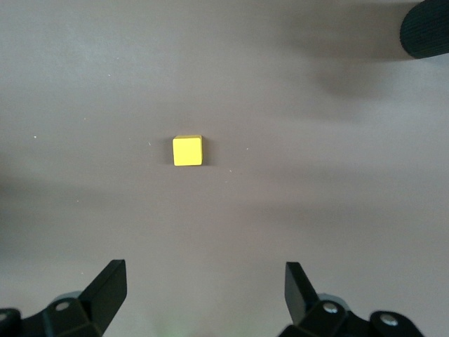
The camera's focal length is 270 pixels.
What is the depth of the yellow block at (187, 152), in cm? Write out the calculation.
Physical span ≈ 5.3 cm
Edges: (187, 136), (188, 165)
Span in pixels = √((188 − 187)² + (165 − 136)²) = 29 px
Distance = focal length × physical span / span in pixels = 270 × 5.3 / 29 = 49.3 cm
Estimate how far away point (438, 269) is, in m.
0.61
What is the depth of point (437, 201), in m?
0.57
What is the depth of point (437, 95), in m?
0.52
